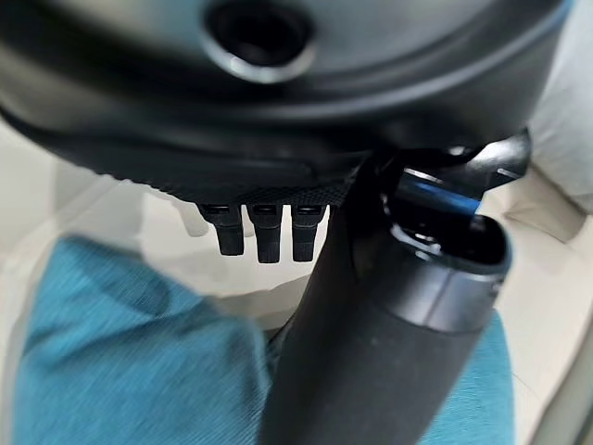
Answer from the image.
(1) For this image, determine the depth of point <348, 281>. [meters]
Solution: Looks like 0.067 m.
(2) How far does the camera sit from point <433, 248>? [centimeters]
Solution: Somewhere near 6.0 cm.
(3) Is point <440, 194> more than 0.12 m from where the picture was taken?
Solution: no
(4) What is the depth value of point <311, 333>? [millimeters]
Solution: Somewhere near 76 mm.
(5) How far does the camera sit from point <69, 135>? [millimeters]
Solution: 52 mm or so.
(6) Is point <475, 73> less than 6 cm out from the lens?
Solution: yes
